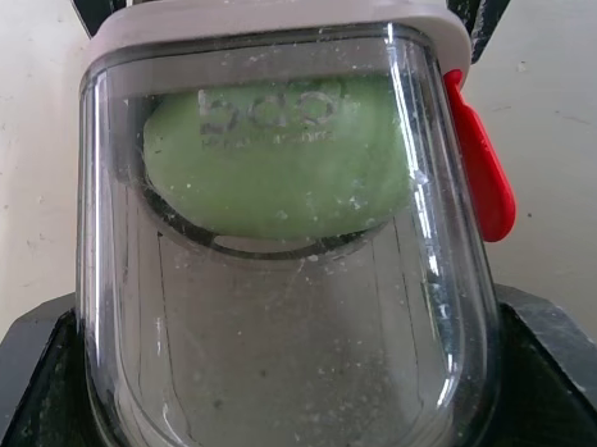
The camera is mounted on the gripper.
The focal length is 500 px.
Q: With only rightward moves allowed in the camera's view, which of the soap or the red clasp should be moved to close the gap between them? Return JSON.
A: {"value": "the soap"}
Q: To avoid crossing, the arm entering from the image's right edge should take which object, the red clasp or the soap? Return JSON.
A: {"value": "the red clasp"}
